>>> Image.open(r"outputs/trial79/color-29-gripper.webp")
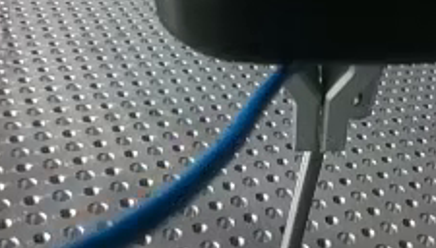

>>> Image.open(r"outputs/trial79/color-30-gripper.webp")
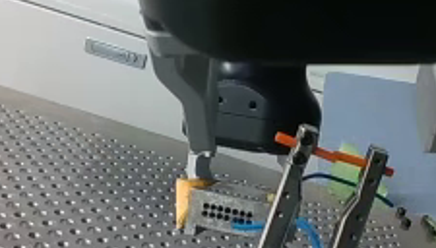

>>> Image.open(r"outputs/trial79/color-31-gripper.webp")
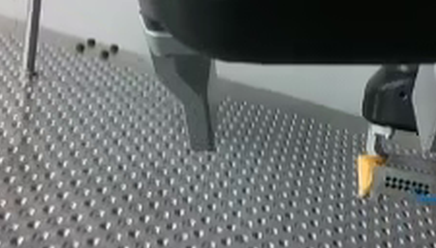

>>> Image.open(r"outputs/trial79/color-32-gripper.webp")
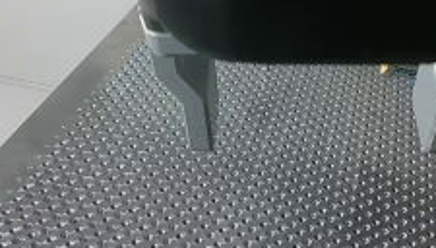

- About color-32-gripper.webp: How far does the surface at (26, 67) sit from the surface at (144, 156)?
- Around 140cm.
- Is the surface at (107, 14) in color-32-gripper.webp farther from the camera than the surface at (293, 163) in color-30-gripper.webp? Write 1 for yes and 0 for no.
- 1
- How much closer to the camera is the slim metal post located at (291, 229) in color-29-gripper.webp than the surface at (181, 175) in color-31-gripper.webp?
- 26cm.
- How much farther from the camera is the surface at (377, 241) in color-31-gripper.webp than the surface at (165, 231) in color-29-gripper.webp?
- 17cm.
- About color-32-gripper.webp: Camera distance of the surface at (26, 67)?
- Around 199cm.
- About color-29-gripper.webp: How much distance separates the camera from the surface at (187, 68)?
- Around 45cm.
